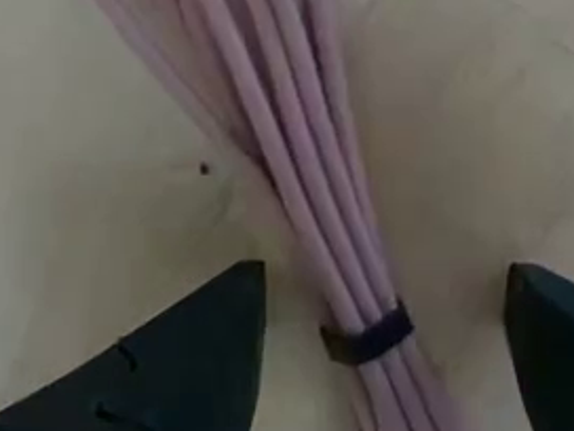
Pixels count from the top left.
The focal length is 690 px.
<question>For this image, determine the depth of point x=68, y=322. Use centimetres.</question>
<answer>10.7 cm</answer>
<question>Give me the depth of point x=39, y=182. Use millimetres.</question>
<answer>104 mm</answer>
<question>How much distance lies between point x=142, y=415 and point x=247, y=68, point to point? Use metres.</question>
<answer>0.049 m</answer>
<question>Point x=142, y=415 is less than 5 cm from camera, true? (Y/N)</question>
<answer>N</answer>
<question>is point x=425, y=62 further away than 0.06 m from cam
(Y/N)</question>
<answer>Y</answer>
